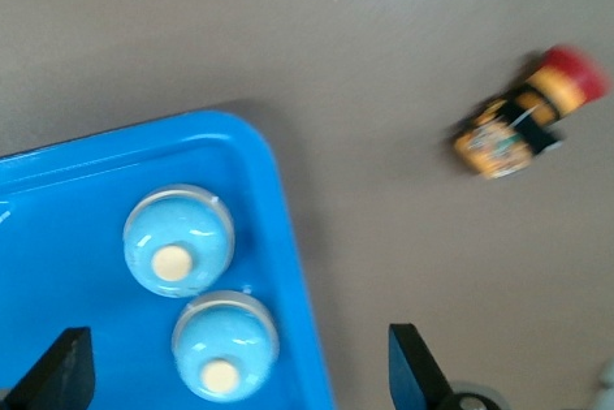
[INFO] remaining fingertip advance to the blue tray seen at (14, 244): 14 centimetres
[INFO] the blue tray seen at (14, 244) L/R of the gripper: left
